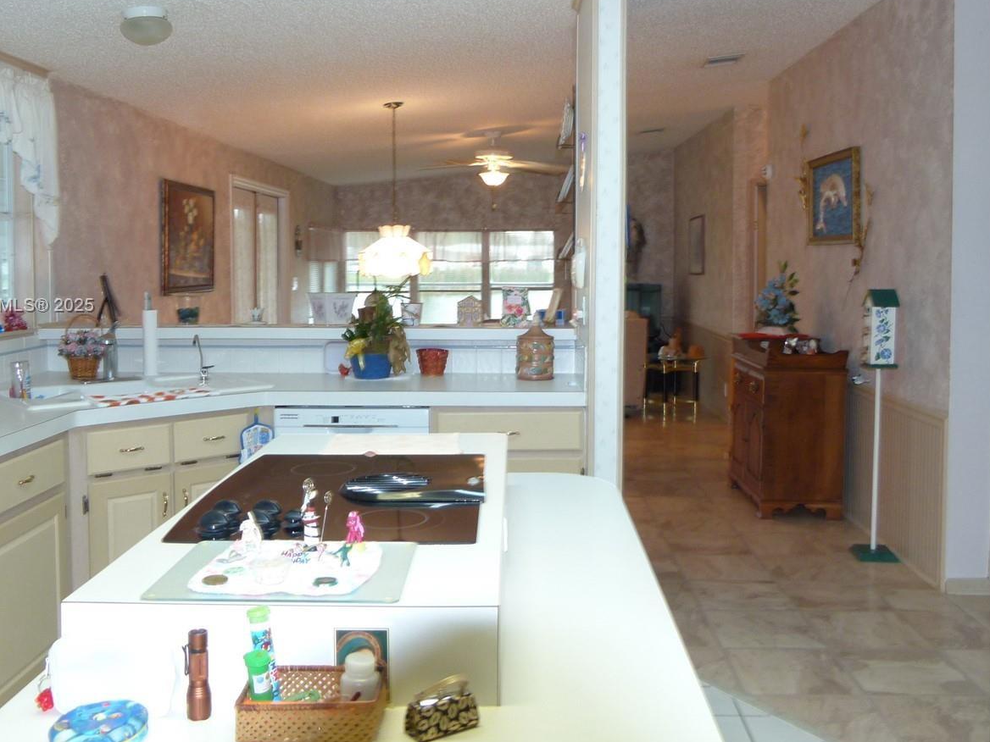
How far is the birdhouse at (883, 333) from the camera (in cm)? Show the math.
Endpoints: (882, 288), (880, 369)
Real size: about 39.2 cm
Apparent size = sqrt((882 - 880)^2 + (369 - 288)^2) = 81 px
Focal length: about 980 px
Depth = focal length * real size / apparent size = 980 * 39.2 / 81 = 474.3 cm
